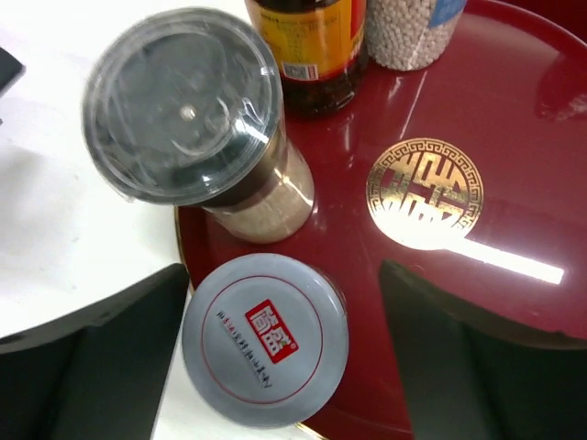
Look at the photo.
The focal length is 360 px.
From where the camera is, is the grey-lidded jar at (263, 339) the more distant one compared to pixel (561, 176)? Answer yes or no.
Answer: no
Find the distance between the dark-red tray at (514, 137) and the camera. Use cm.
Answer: around 22.1 cm
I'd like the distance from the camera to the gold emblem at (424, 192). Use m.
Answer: around 0.222 m
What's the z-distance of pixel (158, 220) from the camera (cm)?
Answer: around 24.5 cm
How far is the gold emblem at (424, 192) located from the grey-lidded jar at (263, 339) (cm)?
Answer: around 14.9 cm
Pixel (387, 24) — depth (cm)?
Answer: around 19.9 cm
